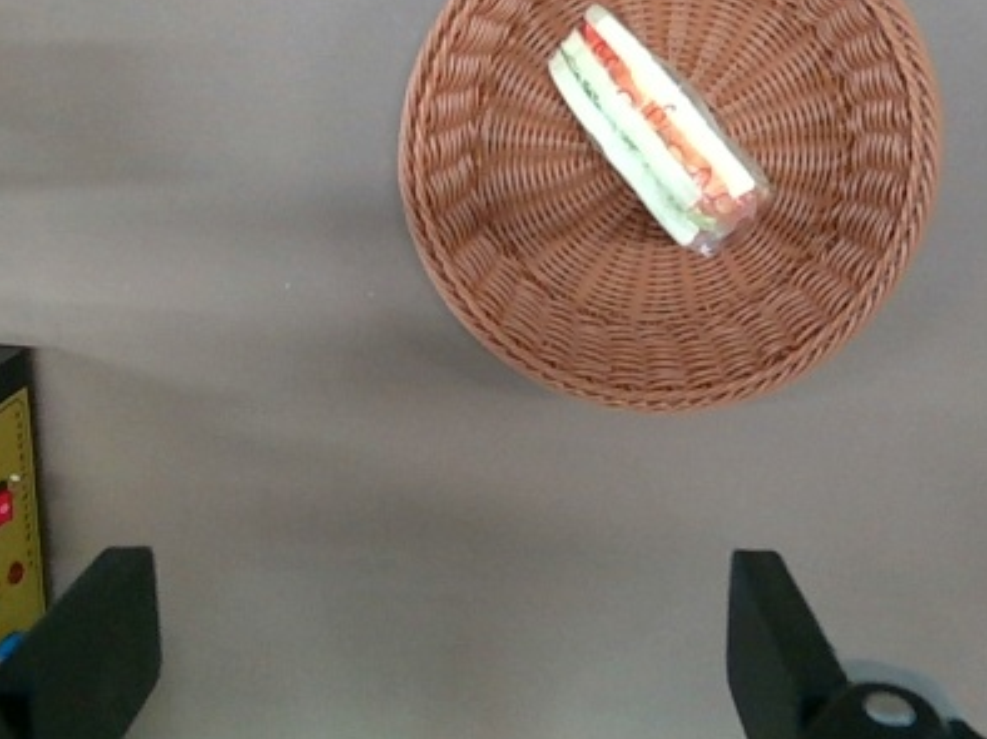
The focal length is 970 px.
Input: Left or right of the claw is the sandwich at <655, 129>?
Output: right
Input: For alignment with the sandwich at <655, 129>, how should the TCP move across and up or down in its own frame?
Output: Shift 8.1cm right and 5.9cm up.
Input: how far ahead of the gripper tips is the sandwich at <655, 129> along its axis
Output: 34.1cm ahead.
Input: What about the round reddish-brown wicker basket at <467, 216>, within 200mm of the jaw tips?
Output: nope
